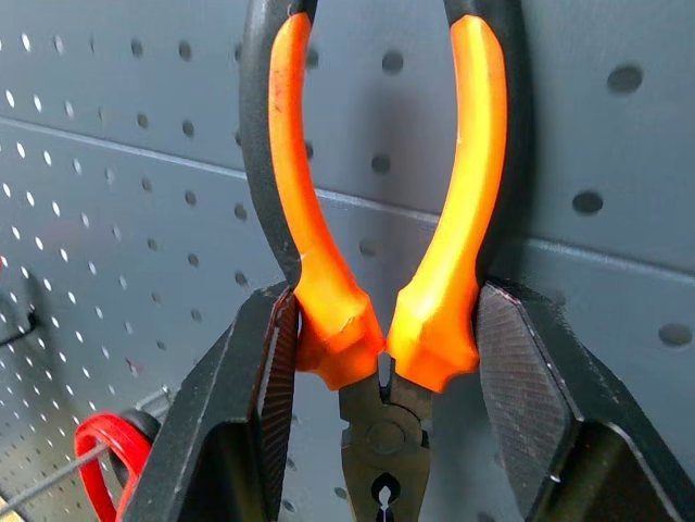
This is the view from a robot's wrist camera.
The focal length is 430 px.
Q: Which is the more faraway one, pixel (190, 265) or pixel (406, 397)?
A: Pixel (190, 265).
Q: Which is the more faraway one, pixel (158, 295) or pixel (33, 303)?
A: Pixel (33, 303).
Q: Which is the more faraway one, pixel (147, 284) or pixel (583, 257)?
A: Pixel (147, 284).
Q: Between pixel (668, 293) and pixel (190, 265), what's the distance?
A: 15.3 cm.
Q: 8 cm: is pixel (668, 293) farther than that from the camera? Write 1 for yes and 0 for no.
A: 1
Q: what's the real distance pixel (583, 257) to pixel (406, 397)
A: 5.5 cm.
